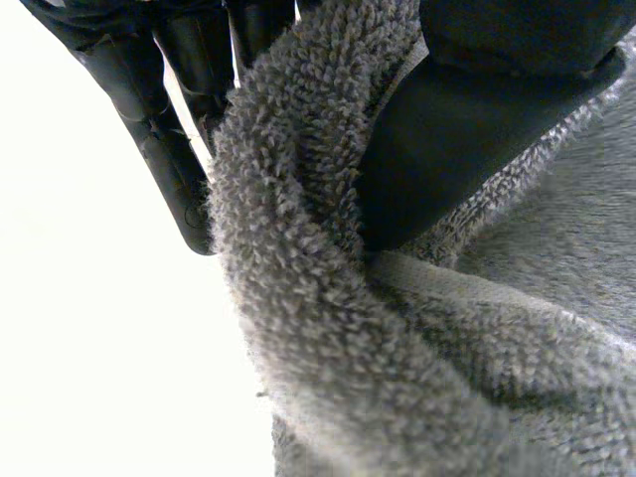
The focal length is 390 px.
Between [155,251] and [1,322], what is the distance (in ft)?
0.752

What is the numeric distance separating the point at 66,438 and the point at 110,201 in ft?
1.108

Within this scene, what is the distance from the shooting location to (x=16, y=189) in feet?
1.783

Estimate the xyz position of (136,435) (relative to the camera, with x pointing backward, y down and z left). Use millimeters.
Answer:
(-470, 236, 222)

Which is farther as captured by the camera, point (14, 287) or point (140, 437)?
point (14, 287)

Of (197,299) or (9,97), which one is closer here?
(9,97)

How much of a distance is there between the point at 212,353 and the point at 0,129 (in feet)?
1.372

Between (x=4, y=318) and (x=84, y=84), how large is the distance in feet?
1.171

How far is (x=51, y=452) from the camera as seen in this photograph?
501 millimetres

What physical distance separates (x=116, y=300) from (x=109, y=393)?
145 mm

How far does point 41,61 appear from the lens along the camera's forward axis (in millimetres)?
534

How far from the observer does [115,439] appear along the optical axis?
0.475 meters

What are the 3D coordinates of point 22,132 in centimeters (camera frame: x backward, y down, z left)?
(-53.7, -15.2, 41.2)

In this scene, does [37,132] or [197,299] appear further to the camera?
[197,299]

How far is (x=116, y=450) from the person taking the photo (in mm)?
463

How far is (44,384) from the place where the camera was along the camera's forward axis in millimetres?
594

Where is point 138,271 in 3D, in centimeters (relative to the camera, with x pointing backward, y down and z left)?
(-63.9, 4.9, 29.7)

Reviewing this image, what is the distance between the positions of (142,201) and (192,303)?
0.632ft

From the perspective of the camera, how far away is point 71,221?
58.2 centimetres

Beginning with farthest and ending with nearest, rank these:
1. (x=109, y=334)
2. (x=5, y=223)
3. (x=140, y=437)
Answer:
(x=109, y=334) → (x=5, y=223) → (x=140, y=437)

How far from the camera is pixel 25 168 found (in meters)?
0.545

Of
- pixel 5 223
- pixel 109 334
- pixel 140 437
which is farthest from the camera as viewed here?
pixel 109 334

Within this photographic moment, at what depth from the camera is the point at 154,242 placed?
64.5 cm
